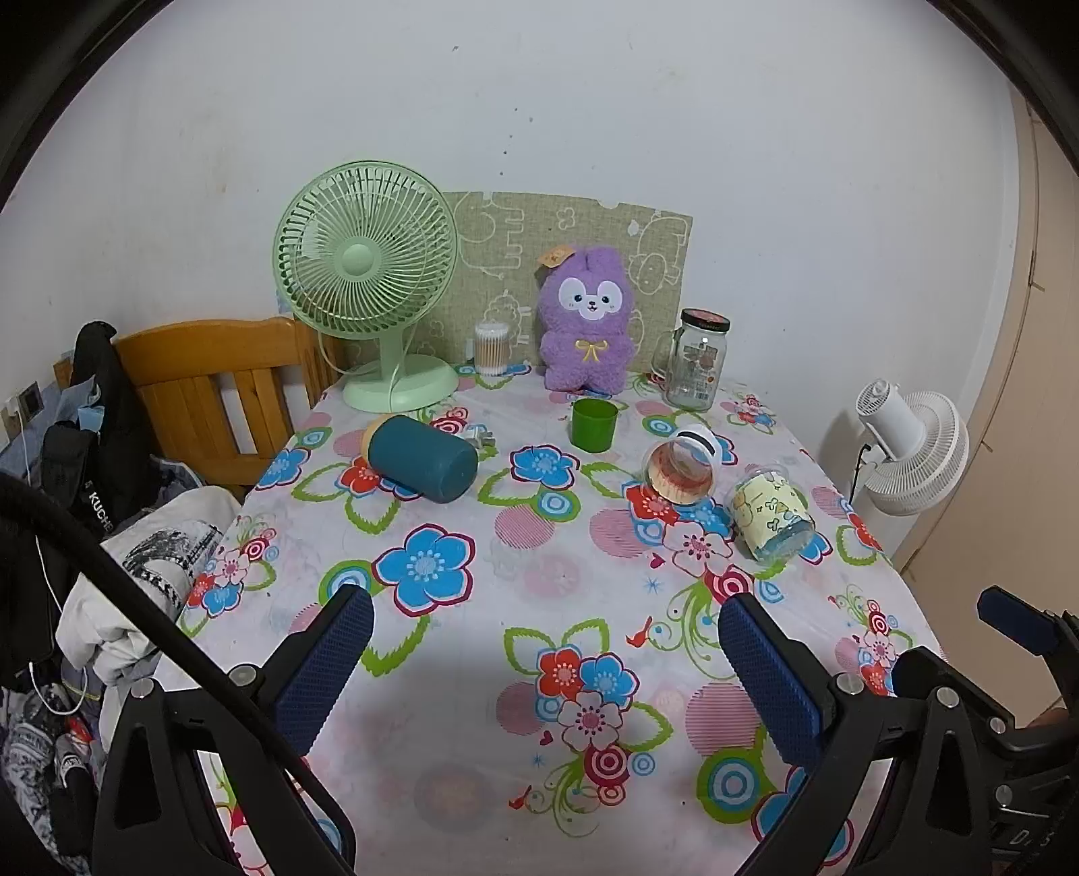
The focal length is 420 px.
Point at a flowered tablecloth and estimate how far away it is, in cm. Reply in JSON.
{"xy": [473, 674], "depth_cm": 25.1}
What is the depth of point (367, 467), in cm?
42.6
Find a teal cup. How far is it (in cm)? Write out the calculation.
Pixel: (423, 459)
Edge pixels: (405, 489), (432, 427)
Apparent size = sqrt((432 - 405)**2 + (489 - 427)**2) = 68 px
Physical size ~ 6.6 cm
Depth = focal length * physical size / apparent size = 420 * 6.6 / 68 = 40.8 cm
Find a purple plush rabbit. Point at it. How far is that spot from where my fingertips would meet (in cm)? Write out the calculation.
Where the fingertips would meet: pixel (543, 578), depth ~ 13.1 cm
Purple plush rabbit: pixel (587, 324), depth ~ 55.2 cm
Forward = object depth - fingertip depth = 55.2 - 13.1 = 42.1 cm
Right of the fingertips ~ 6.2 cm
Down from the fingertips ~ -23.8 cm
Total distance = sqrt(forward**2 + right**2 + down**2) = sqrt(42.1**2 + 6.2**2 + (-23.8)**2) = 48.8 cm
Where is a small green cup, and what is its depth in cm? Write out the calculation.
Pixel: (594, 423)
Edge pixels: (570, 421), (615, 429)
Apparent size = sqrt((615 - 570)**2 + (429 - 421)**2) = 46 px
Physical size ~ 5.2 cm
Depth = focal length * physical size / apparent size = 420 * 5.2 / 46 = 47.5 cm
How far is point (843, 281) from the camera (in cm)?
59.7
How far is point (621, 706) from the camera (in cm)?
23.7
